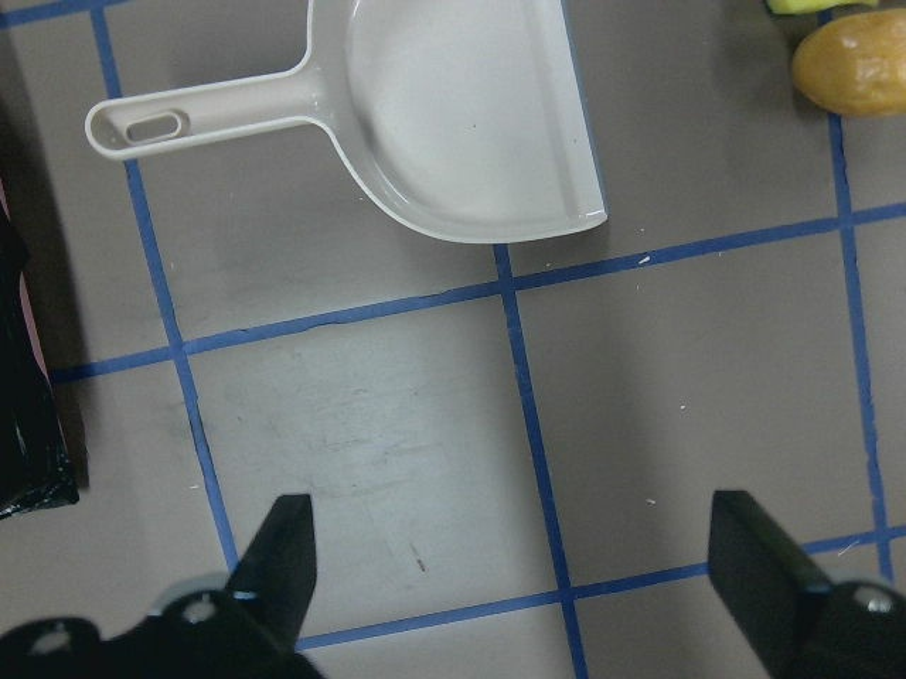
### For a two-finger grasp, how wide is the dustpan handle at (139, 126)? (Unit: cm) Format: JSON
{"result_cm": 3}

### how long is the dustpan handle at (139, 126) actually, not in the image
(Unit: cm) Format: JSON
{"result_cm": 13}

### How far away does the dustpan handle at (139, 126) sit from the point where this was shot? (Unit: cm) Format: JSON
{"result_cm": 38}

